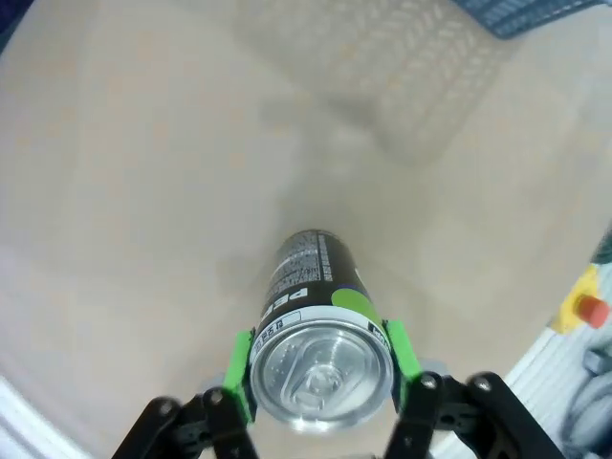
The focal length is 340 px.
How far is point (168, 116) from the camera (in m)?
0.229
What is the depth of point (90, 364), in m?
0.267
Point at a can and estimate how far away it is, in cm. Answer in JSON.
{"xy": [321, 362], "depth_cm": 11.7}
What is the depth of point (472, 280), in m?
0.261
